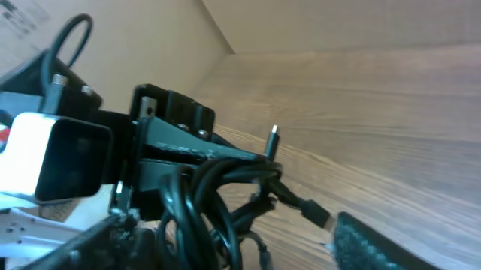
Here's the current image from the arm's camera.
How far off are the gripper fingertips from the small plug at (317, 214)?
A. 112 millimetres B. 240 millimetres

A

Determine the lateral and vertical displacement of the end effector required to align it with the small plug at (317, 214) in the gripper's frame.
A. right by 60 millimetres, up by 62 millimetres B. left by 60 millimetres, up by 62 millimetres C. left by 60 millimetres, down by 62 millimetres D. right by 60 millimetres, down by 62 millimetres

D

